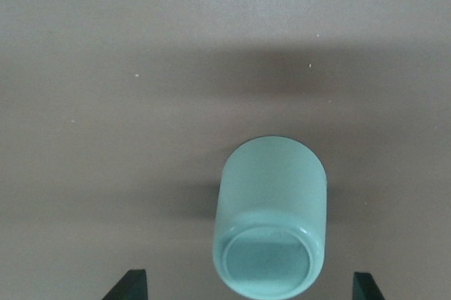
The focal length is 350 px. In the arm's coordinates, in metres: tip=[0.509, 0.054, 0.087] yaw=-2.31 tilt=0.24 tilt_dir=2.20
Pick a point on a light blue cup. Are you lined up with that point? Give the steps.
Light blue cup: at (271, 214)
Spot straight below the gripper: (255, 264)
Error right in the image ≈ 0.008 m
Error up in the image ≈ 0.028 m
Image right, in the arm's axes = (cos(yaw), sin(yaw)) = (cos(-2.31), sin(-2.31)) = (-0.674, -0.739)
Image up, in the arm's axes = (-sin(yaw), cos(yaw)) = (0.739, -0.674)
Move = error right × image right + error up × image up = 0.008 × (-0.674, -0.739) + 0.028 × (0.739, -0.674) = (0.015, -0.025) m
Target = tip + move = (0.509, 0.054) + (0.015, -0.025) = (0.524, 0.029) m
Distance to move = √(0.015² + (-0.025)²) = 0.029 m
Lined up (within 0.02 m)? 0.029 ≥ 0.02, so no
